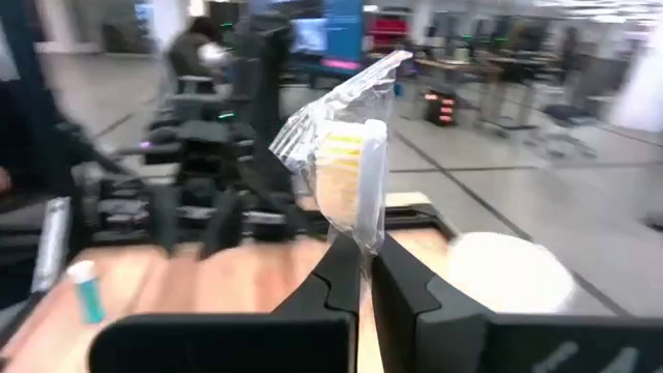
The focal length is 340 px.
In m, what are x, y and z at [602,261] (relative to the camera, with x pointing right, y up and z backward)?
(1.790, -0.487, -2.210)

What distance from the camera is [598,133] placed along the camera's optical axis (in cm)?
504.6

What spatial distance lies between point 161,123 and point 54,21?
17.976ft

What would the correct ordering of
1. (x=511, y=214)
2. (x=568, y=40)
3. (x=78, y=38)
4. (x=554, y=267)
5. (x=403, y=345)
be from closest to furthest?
(x=403, y=345)
(x=554, y=267)
(x=511, y=214)
(x=568, y=40)
(x=78, y=38)

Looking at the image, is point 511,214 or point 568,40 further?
point 568,40

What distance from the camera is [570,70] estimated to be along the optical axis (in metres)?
4.549

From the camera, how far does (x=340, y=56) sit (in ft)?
3.163

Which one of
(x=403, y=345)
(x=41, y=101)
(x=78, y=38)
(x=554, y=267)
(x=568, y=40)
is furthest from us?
(x=78, y=38)

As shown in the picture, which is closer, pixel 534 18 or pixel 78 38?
pixel 534 18

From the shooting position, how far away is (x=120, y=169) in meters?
0.599

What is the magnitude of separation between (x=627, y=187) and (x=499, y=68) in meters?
2.286

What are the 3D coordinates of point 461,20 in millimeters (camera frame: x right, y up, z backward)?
(1977, 2547, -5096)

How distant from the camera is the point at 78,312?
19.56 inches

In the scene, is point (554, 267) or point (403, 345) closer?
point (403, 345)

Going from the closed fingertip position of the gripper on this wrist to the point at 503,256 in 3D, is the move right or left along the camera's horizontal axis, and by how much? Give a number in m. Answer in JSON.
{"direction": "right", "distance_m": 0.155}

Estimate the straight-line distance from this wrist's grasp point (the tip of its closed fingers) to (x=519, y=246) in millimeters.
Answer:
294

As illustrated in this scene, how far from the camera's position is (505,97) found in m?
5.126

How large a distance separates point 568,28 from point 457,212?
3.614 m

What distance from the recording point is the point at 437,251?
2.281ft

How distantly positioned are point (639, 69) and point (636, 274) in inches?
158.11

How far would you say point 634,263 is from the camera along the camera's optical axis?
2.206m

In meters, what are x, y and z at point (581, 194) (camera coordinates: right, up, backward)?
(2.347, -0.060, -3.138)

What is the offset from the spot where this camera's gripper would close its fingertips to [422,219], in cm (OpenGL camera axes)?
(19.7, -5.3, -66.2)

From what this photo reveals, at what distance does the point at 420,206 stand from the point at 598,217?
277.4 centimetres

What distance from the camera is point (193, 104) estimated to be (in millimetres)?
384

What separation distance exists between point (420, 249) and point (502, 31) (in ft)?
17.022

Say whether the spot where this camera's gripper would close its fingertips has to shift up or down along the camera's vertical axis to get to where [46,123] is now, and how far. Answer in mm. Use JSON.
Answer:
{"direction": "up", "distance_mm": 120}
